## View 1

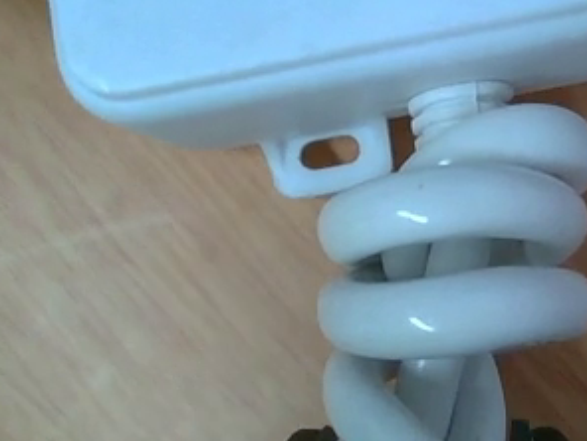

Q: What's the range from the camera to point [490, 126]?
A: 7.7 centimeters.
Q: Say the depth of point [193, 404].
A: 10.9 centimeters.
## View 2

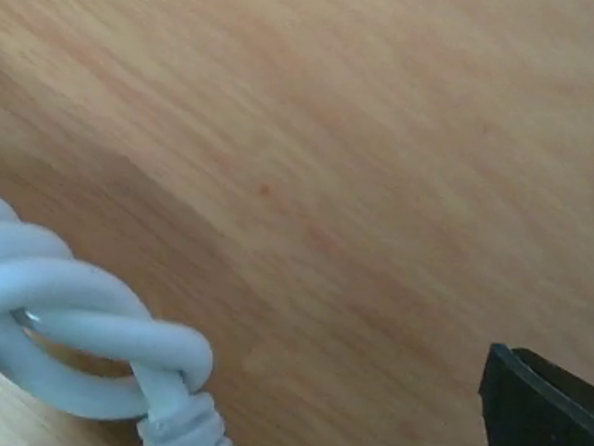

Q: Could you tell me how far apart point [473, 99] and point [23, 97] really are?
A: 8.1 centimeters.
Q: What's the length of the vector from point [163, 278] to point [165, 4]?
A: 5.0 centimeters.
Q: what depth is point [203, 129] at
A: 11.4 centimeters.
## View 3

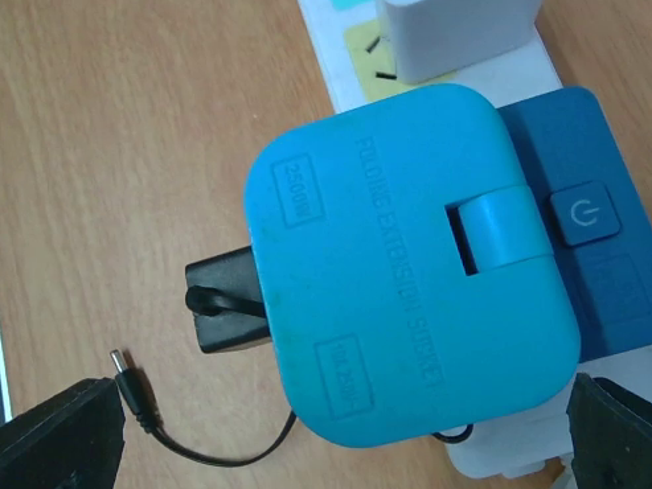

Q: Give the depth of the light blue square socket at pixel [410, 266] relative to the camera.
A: 9.9 centimeters.
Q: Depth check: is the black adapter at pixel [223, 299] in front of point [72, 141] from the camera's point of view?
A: Yes.
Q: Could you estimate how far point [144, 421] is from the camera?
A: 20.8 centimeters.
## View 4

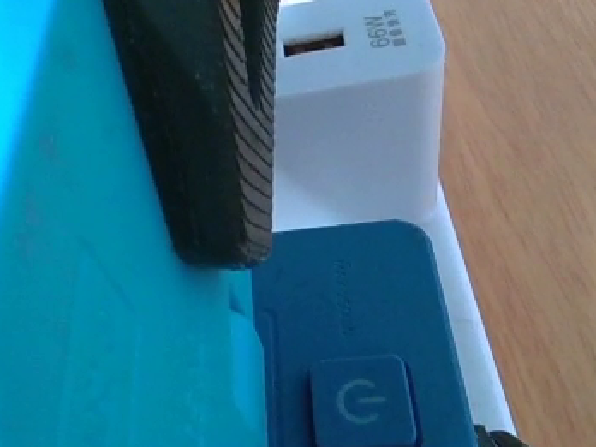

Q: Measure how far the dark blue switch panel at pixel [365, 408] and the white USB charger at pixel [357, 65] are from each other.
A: 7.6 centimeters.
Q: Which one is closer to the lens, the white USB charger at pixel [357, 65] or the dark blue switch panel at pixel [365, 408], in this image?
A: The dark blue switch panel.
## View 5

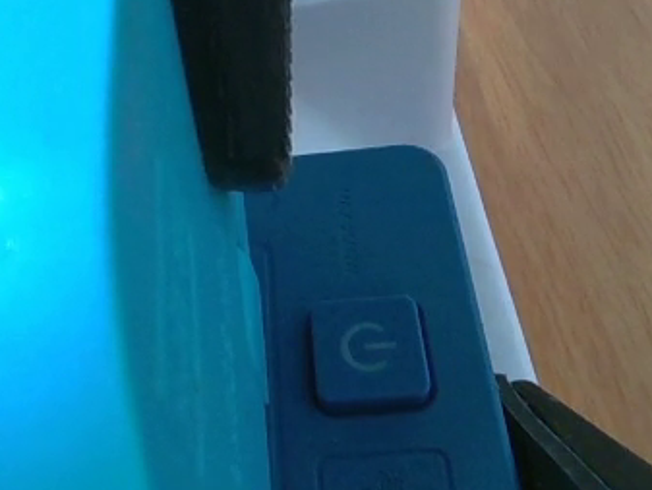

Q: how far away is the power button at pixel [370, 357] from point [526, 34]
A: 17.8 centimeters.
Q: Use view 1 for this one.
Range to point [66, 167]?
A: 11.4 centimeters.
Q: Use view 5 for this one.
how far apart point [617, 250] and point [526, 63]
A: 6.5 centimeters.
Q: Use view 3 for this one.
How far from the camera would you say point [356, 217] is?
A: 10.2 centimeters.
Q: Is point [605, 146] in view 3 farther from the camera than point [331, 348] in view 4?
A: Yes.
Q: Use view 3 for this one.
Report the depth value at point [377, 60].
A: 18.8 centimeters.
